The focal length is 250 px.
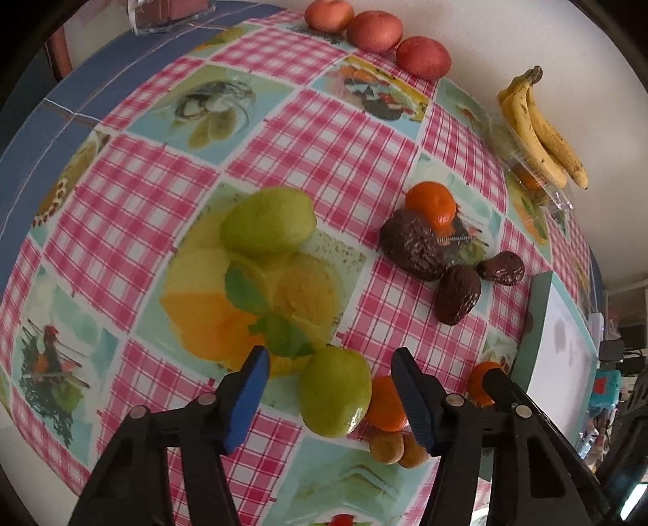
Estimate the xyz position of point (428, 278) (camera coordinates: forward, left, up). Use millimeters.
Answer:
(164, -70, 4)

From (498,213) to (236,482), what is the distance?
1.087 feet

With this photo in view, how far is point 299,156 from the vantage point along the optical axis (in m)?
0.166

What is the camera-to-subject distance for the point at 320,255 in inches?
6.19

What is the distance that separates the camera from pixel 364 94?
0.636 feet

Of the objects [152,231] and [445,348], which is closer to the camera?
[152,231]

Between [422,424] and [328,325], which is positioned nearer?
[422,424]

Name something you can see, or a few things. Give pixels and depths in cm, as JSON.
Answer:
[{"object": "green fruit", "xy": [335, 391], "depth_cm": 11.2}]

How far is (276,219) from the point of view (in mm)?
119

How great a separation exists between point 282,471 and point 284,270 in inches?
5.11

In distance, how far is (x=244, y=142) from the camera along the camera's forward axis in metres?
0.156

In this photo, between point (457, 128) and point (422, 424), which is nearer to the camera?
point (422, 424)

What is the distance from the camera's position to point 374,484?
0.137m

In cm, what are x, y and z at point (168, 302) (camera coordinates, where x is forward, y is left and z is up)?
(12.6, 9.5, -1.1)

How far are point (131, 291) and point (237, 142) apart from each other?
129 millimetres

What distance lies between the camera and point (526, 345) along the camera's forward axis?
0.183 meters

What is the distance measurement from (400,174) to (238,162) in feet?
0.422

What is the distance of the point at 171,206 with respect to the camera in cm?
13.5
